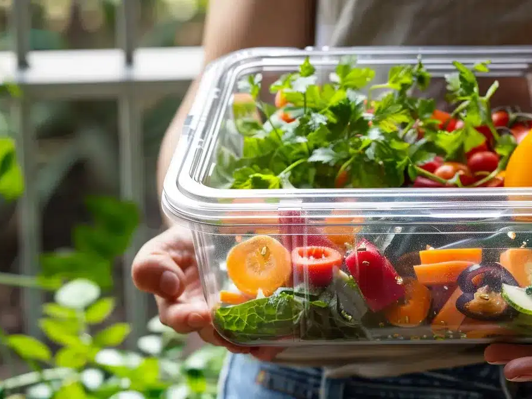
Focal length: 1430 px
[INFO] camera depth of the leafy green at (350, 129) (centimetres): 84
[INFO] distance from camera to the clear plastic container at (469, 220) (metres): 0.76
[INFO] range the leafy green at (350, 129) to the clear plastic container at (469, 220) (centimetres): 12
